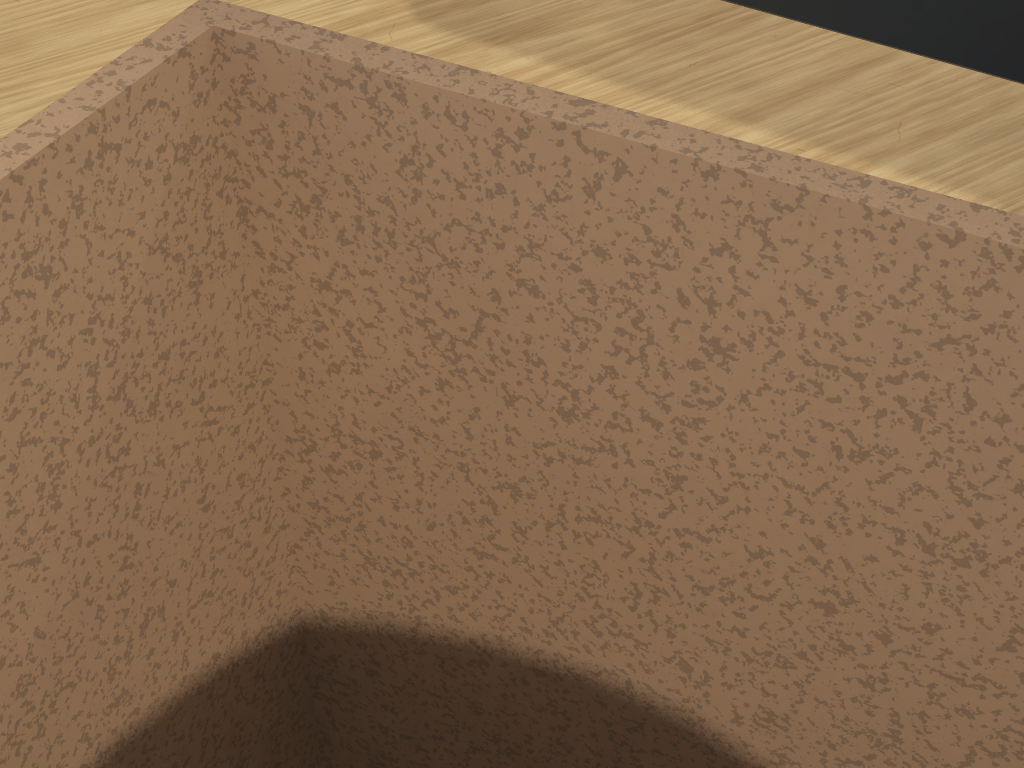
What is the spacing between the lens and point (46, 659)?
25.1cm

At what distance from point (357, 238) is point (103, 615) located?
0.240 ft

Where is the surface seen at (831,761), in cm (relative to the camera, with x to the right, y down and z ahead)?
(5.3, 6.2, 26.9)

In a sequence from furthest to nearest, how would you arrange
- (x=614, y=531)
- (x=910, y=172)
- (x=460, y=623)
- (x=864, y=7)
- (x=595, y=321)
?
(x=910, y=172)
(x=864, y=7)
(x=460, y=623)
(x=614, y=531)
(x=595, y=321)

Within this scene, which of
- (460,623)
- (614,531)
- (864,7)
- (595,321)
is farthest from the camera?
(864,7)

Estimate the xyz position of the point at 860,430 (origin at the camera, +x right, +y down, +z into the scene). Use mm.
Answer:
(48, 6, 224)

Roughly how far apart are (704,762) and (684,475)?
0.067m

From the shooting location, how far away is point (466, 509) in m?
0.277

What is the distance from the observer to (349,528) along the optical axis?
0.298 m

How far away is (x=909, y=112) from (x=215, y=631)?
1.383 feet

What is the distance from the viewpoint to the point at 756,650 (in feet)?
0.859

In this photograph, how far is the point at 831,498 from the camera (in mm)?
234

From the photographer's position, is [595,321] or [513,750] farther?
[513,750]

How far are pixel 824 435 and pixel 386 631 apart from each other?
0.378 ft

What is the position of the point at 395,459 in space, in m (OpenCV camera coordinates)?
(-0.020, 0.013, 0.279)

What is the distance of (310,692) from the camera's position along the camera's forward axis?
0.338 metres

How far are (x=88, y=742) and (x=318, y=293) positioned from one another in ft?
0.272

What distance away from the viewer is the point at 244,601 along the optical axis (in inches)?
11.85

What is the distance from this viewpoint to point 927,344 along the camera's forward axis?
0.210 meters

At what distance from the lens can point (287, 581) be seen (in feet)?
1.030

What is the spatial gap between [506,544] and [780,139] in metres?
0.375

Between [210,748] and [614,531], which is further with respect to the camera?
[210,748]
